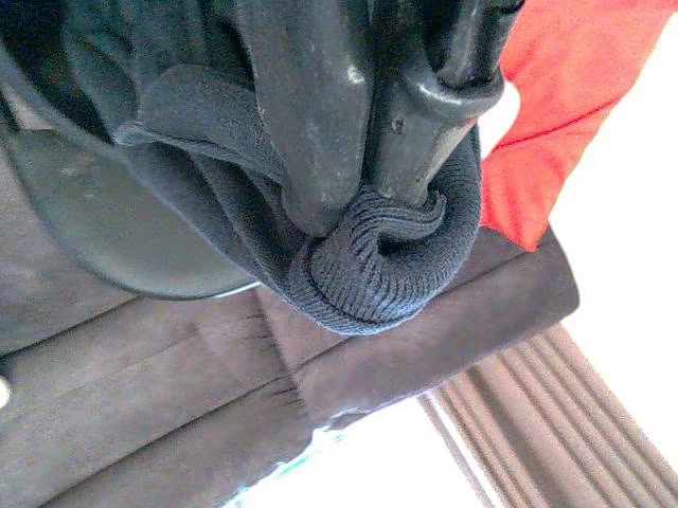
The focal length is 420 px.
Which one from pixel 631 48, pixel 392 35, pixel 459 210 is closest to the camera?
pixel 392 35

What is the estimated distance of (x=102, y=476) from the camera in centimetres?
85.2

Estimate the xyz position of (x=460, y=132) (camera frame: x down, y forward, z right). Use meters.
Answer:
(-0.019, 0.064, 0.018)

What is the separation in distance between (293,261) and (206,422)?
945 millimetres

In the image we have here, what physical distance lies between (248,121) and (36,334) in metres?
0.950

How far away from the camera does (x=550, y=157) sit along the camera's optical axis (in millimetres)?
803

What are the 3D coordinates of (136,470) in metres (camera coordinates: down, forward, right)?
(0.439, 0.863, -0.421)

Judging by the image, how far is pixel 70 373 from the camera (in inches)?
33.04

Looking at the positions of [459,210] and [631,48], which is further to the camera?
[631,48]

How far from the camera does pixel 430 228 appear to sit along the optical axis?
0.082 meters

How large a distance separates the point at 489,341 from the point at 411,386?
0.228 meters

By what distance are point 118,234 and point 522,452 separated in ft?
3.953

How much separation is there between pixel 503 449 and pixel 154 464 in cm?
90.5

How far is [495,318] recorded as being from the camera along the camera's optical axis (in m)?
1.035

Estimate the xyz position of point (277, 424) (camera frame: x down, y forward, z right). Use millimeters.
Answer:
(374, 942, -141)

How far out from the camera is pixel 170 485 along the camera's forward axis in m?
0.869

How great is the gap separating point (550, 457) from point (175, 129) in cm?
133.4

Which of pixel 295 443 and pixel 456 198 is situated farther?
pixel 295 443

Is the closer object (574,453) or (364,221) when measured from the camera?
(364,221)

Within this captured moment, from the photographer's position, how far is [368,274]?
0.073m

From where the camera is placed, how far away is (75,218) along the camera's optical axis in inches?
13.92

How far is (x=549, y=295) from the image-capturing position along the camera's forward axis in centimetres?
108.0

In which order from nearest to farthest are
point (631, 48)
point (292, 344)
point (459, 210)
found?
point (459, 210), point (631, 48), point (292, 344)
